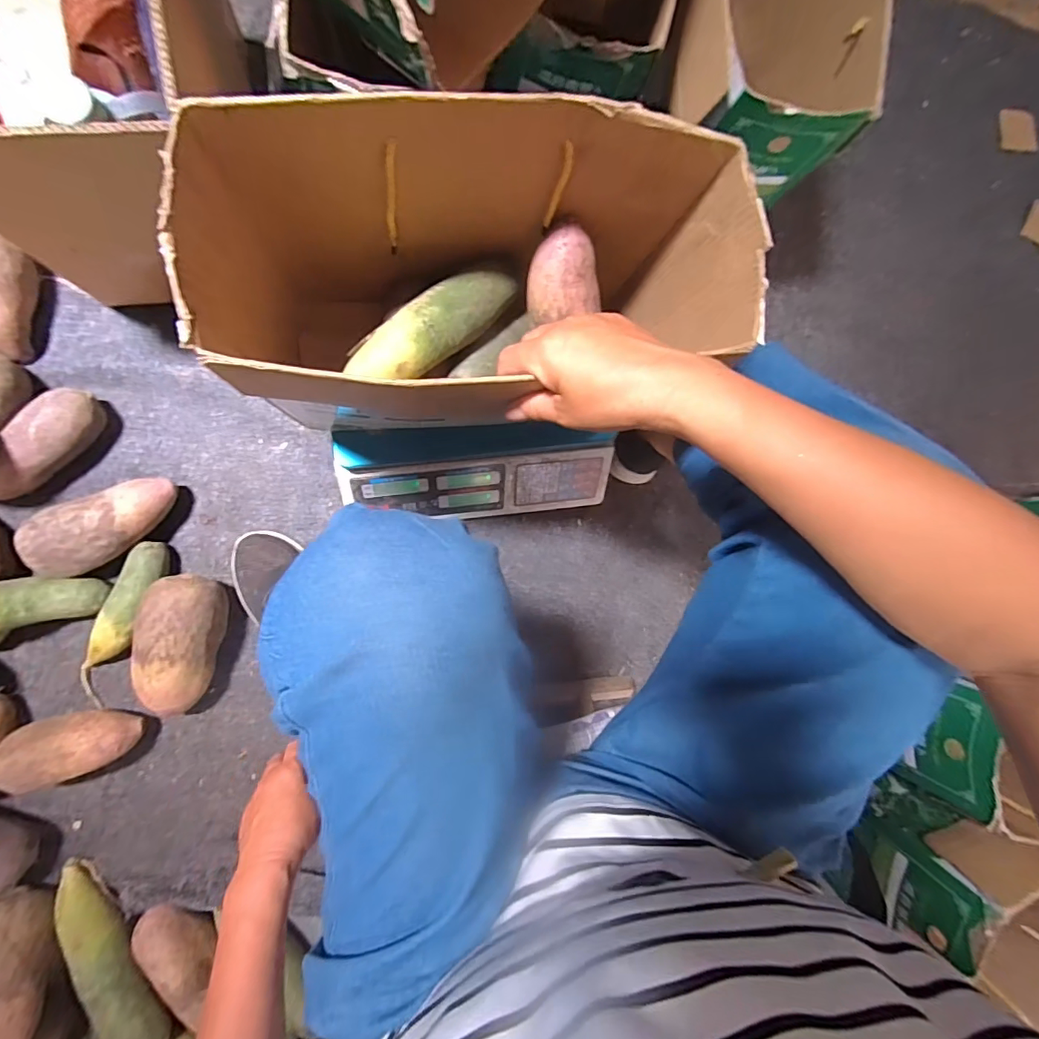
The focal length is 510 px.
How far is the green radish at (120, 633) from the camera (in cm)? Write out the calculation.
Endpoints: (162, 542), (86, 694)
Real span ≈ 19.7 cm
Span in the image = sqrt((162 - 86)^2 + (694 - 542)^2) = 170 px
Distance = focal length * real span / span in the image = 510 * 19.7 / 170 = 59.1 cm
